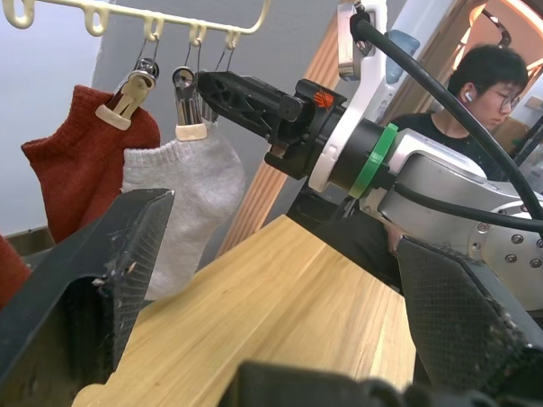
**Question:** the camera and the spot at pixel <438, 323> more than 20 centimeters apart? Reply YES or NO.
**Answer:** NO

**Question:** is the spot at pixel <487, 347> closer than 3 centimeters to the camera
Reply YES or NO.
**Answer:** NO

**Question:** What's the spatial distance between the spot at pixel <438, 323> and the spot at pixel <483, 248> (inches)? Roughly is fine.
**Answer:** 5 inches

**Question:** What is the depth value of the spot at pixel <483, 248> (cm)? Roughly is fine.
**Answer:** 19 centimeters

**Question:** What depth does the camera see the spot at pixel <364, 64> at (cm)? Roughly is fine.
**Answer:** 19 centimeters

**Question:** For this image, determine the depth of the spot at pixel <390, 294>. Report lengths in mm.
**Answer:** 580 millimeters

